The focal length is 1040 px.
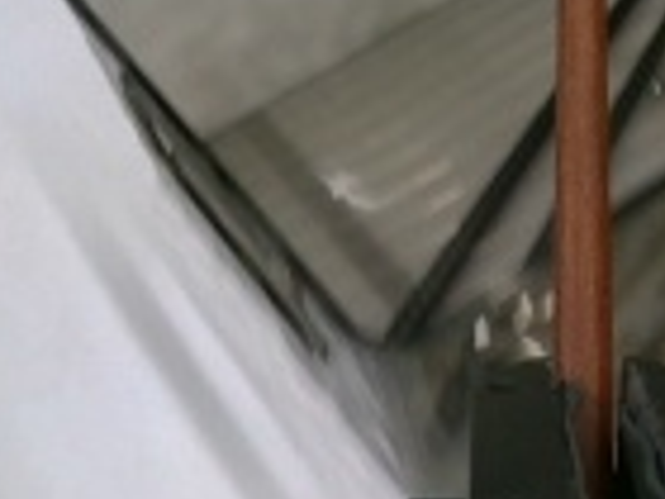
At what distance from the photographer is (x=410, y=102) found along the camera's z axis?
31.2 centimetres

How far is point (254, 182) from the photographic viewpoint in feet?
1.005

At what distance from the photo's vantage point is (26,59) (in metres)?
0.364

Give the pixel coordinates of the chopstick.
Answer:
[581,83]

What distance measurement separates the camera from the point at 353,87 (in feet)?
1.052

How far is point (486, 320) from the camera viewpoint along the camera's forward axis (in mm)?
171

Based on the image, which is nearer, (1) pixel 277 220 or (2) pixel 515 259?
(2) pixel 515 259

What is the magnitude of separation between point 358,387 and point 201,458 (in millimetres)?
71

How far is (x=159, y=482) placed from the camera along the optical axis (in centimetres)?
25.2

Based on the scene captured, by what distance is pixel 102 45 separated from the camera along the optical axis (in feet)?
0.772

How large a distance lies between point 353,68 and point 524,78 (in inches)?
2.09

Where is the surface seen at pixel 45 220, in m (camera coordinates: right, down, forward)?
(-0.081, -0.007, 0.316)

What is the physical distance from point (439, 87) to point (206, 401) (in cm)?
11.8

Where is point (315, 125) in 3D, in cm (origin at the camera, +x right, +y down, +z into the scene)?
(-0.4, -3.6, 31.5)

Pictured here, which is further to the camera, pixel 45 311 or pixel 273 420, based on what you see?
pixel 45 311

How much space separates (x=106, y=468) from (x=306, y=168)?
0.333 ft

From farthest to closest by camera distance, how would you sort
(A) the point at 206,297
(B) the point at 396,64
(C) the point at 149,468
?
(B) the point at 396,64
(A) the point at 206,297
(C) the point at 149,468

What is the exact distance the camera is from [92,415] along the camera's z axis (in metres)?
0.269
